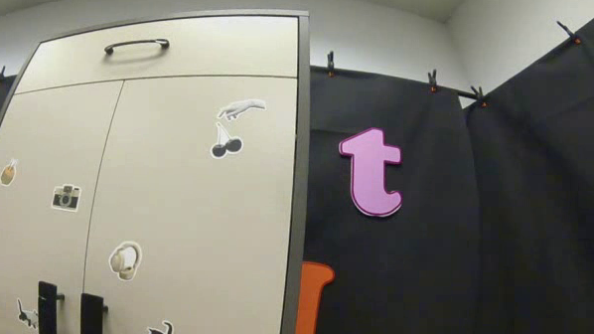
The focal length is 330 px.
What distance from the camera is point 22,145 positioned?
0.359 metres

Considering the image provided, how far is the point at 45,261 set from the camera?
296mm

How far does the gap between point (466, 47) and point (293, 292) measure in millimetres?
1719

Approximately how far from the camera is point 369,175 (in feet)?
2.572

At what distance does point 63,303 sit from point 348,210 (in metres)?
0.623

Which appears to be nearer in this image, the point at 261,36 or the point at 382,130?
the point at 261,36

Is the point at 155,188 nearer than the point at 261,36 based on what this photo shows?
Yes

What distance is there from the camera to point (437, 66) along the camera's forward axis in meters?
1.439

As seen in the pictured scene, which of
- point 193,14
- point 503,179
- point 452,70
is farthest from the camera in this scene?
point 452,70

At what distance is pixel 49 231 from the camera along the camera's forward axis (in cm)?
31.3

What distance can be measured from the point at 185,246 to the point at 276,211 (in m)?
0.112

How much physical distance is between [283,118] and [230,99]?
0.074 metres

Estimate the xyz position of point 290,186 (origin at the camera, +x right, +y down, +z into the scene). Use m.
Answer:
(-0.007, 0.025, 0.358)

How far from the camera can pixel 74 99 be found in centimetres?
39.5

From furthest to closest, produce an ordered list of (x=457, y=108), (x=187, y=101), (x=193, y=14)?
1. (x=457, y=108)
2. (x=193, y=14)
3. (x=187, y=101)

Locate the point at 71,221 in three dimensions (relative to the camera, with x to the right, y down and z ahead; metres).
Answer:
(-0.284, 0.070, 0.321)

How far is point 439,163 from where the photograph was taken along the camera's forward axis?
81.7 cm

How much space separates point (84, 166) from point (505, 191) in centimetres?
90.9

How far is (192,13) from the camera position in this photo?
1.600 feet

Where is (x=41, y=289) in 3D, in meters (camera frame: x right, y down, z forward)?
(-0.276, 0.145, 0.235)

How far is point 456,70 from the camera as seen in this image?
1.449 m

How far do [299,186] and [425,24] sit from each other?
1776 millimetres

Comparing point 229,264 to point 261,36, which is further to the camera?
point 261,36
